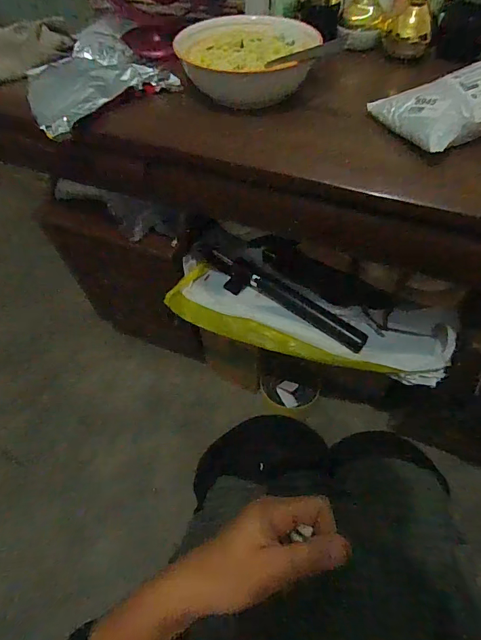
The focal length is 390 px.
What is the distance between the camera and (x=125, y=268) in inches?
35.46

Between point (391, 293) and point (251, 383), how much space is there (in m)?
0.434

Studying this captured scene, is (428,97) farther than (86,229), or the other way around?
(86,229)

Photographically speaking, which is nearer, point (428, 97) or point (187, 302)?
point (428, 97)

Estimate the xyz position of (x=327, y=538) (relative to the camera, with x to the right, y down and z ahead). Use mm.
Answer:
(62, 156, 275)

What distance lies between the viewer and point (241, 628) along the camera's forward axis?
1.099 feet

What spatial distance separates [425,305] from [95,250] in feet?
2.257

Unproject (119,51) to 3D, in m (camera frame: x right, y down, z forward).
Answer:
(-0.170, -0.379, 0.543)

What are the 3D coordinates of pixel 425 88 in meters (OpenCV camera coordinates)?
(0.206, -0.257, 0.428)

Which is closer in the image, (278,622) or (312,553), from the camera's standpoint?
(312,553)

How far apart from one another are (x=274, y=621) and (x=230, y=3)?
0.806 metres

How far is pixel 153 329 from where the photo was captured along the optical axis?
0.959m

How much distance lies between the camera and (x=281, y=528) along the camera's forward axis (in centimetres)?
27.9

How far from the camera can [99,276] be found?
910 mm

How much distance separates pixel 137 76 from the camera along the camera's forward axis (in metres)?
0.503

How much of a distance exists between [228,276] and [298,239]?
0.143 meters

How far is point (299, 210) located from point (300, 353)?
24.5 centimetres

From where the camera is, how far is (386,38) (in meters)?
0.551

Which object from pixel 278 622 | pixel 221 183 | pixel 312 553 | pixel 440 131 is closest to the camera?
pixel 312 553

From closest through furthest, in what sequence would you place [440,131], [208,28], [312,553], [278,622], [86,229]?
1. [312,553]
2. [278,622]
3. [440,131]
4. [208,28]
5. [86,229]

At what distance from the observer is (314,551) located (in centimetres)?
27.0

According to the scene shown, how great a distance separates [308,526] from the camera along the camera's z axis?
0.281 m

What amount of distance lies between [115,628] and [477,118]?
562 mm
